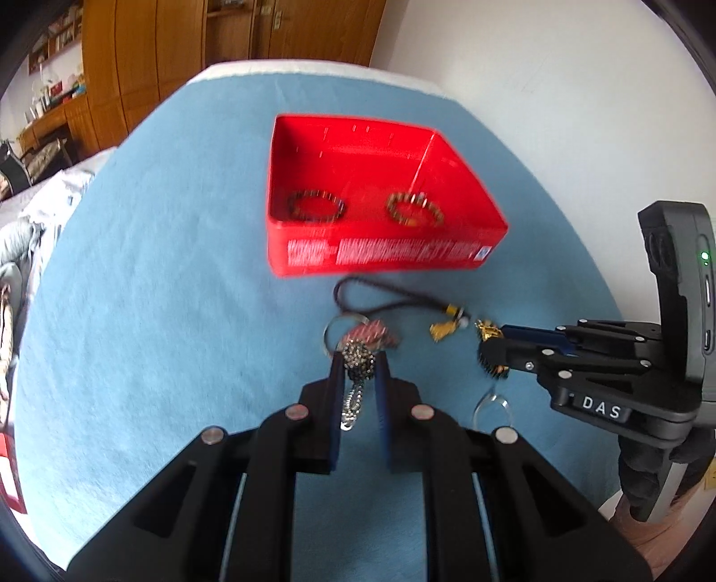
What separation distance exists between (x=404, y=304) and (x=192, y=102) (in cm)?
68.0

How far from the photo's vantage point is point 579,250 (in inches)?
16.79

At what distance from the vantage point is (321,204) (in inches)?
12.23

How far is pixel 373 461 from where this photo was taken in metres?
0.181

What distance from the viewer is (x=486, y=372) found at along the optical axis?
0.785 ft

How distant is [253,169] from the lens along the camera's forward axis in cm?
32.9

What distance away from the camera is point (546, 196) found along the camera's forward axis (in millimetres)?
512

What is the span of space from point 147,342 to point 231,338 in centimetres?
8.3

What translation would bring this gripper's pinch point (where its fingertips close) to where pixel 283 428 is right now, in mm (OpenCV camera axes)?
(-21, 3, -62)

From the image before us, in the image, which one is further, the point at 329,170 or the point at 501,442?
the point at 329,170

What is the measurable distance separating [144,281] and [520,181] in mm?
694

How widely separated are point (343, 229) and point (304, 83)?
2.179 feet

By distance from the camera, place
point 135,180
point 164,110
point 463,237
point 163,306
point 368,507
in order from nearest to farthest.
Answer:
point 368,507 < point 163,306 < point 463,237 < point 135,180 < point 164,110

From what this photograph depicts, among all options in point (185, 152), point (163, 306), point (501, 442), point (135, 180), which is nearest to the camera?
point (501, 442)

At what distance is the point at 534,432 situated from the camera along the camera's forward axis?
21.1 cm

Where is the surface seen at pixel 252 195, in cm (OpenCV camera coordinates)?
(-12.9, -12.1, 30.1)

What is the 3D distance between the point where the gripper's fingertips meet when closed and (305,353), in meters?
0.098

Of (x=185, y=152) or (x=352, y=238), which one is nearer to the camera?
(x=352, y=238)

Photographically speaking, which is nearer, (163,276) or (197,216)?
(163,276)

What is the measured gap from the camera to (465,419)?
0.211 m

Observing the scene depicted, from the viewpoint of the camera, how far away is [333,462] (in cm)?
6.7

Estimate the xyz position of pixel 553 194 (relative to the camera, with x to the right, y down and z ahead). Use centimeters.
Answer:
(51.2, -26.5, 55.7)

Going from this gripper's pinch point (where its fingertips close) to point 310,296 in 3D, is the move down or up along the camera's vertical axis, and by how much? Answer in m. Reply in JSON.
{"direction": "up", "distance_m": 0.034}

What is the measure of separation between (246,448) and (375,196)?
33.0 cm

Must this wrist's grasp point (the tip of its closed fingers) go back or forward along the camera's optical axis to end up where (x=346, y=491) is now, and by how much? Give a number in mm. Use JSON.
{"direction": "forward", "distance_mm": 34}

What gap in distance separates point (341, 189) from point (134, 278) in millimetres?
270

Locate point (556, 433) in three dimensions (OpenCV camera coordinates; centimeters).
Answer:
(21.4, 14.9, 21.4)
